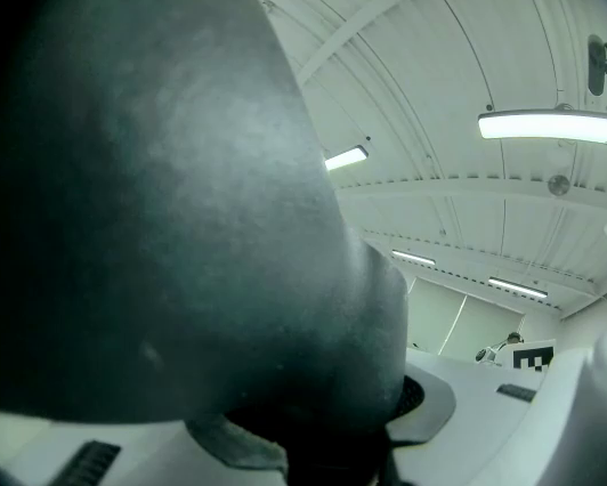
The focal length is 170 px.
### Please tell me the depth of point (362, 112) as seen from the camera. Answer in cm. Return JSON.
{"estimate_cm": 168.2}

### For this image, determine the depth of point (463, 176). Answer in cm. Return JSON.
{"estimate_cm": 153.1}

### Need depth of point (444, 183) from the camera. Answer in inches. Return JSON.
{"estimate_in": 69.6}

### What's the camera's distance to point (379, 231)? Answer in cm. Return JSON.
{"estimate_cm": 466.0}

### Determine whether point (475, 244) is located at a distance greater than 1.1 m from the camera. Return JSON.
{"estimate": true}

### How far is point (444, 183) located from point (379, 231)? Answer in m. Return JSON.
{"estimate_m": 2.951}

